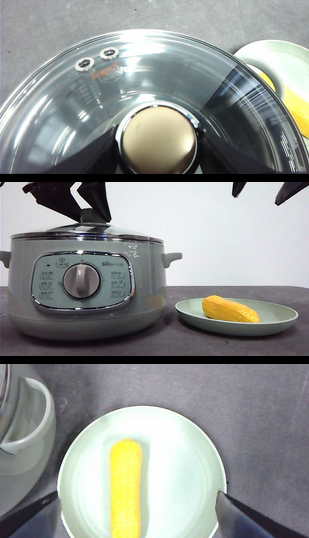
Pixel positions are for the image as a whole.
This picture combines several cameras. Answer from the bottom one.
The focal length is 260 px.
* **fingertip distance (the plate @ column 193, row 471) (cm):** 21.6
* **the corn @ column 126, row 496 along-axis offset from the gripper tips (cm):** 14.3
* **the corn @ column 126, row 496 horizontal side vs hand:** left
